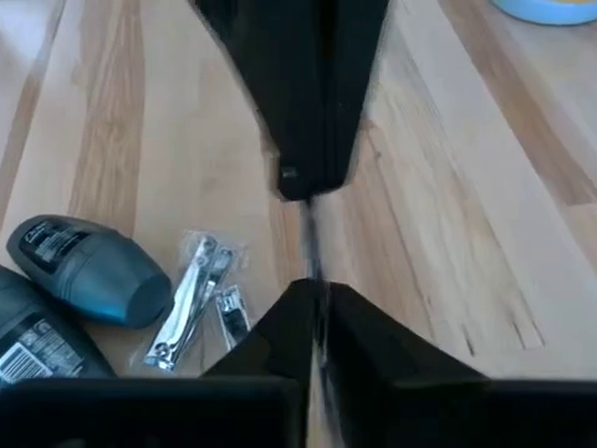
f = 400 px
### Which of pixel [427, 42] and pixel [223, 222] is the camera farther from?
pixel [427, 42]

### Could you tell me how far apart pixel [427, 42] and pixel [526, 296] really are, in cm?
about 22.5 centimeters

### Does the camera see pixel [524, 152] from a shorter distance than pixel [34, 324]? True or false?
false

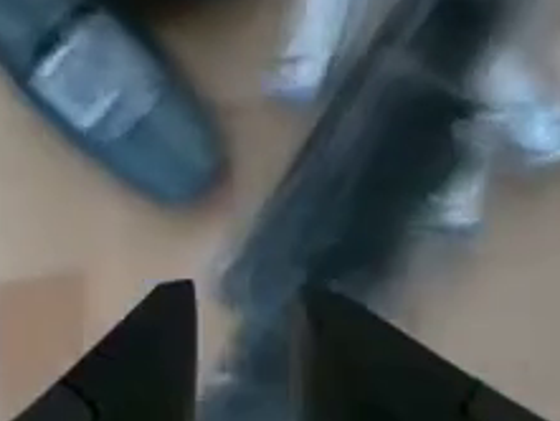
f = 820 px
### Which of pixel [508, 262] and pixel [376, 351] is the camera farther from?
pixel [508, 262]

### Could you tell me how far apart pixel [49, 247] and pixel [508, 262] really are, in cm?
about 13.7 centimeters

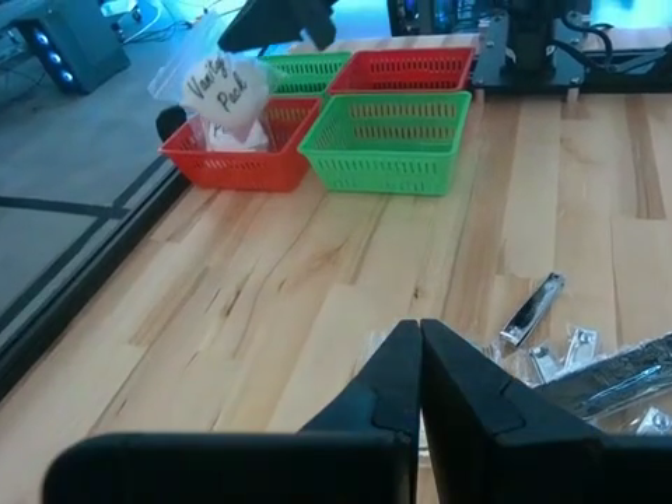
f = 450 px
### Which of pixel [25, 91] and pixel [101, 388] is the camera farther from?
pixel [25, 91]

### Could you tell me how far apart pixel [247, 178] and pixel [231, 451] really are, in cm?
about 47.8 centimeters

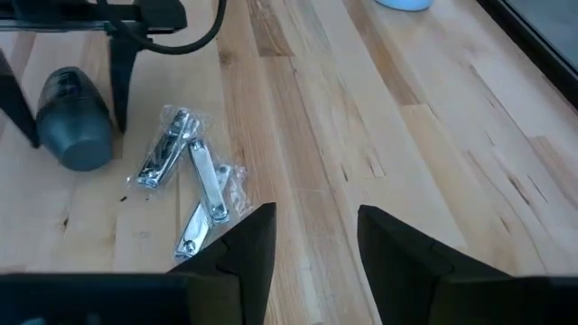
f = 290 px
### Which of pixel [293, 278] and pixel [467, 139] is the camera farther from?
pixel [467, 139]

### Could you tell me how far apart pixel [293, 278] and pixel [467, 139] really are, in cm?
about 22.7 centimeters

